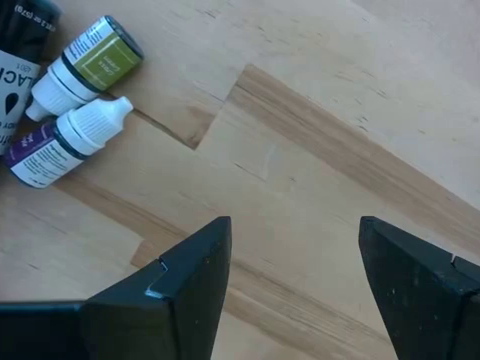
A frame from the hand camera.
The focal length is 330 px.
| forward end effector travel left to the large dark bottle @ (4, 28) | 0.7 inches. |
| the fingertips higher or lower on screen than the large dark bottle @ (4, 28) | Lower. |
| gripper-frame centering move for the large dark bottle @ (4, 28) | 3.8 inches to the left / 2.5 inches up. |
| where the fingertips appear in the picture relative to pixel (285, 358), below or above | Above. |
